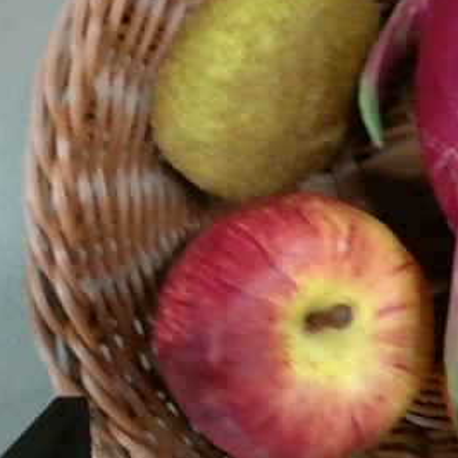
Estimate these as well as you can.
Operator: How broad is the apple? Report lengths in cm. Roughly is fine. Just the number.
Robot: 7
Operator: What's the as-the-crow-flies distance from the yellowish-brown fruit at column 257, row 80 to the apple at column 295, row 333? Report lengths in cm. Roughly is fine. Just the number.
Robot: 6
